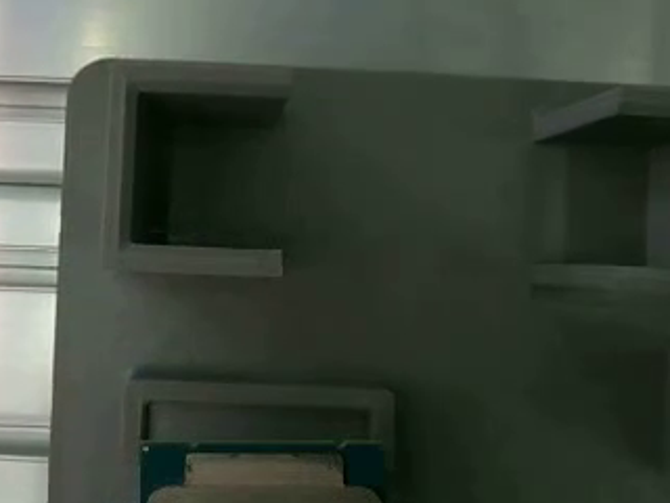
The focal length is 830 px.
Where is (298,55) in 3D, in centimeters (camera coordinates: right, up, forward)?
(-0.9, 4.6, 19.5)

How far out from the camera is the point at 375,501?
14.9 centimetres

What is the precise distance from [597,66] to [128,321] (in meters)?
0.13

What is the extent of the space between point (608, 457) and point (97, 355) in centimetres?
12.0

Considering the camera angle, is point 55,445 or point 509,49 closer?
point 55,445

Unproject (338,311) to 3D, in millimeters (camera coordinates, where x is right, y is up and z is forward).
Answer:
(0, -14, 191)

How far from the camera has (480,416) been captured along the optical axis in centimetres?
19.7

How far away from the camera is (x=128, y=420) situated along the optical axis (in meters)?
0.17

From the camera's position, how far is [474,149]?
195 millimetres

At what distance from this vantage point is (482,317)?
7.73 inches

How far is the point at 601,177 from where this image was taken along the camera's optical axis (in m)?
0.20

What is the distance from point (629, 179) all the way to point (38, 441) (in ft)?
0.49

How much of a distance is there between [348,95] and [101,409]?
0.298ft

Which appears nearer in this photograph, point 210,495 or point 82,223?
point 210,495

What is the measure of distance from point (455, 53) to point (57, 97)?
0.311ft

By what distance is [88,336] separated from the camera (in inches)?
7.18

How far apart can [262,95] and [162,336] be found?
0.06 metres

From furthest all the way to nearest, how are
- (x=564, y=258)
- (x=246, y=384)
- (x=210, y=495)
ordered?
(x=564, y=258) → (x=246, y=384) → (x=210, y=495)

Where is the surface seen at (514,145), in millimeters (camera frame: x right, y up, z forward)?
(40, 24, 197)

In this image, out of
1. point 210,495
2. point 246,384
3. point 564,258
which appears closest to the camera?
point 210,495

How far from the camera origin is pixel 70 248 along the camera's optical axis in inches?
7.16

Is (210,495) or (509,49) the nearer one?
(210,495)

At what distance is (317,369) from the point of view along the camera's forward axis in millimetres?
191
